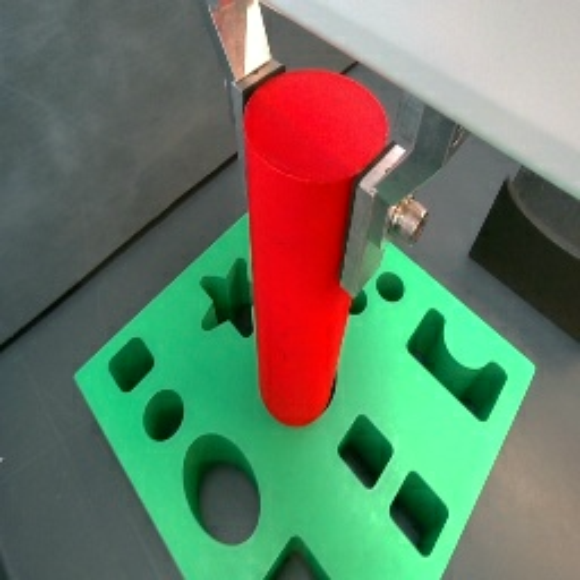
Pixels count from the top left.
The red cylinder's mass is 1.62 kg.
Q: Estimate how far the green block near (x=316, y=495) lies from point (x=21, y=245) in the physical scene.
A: about 11.5 in
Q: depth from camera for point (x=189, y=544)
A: about 7.8 in
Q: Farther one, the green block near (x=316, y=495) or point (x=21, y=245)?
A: point (x=21, y=245)
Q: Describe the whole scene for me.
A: A gripper with two metal jaws holds a tall red cylinder upright over a green board. The board has cutouts in various shapes, including a star, an oval, circles and rounded squares. It rests on a dark grey surface, with a pale panel at the upper right and a black object at the right edge.
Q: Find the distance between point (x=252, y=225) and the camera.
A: about 5.5 in
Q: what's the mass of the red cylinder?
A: 1.62 kg
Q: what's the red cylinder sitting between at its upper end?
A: The two metal gripper jaws
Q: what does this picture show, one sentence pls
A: A gripper is holding a red cylinder over a green shape-sorting board with variously shaped holes.
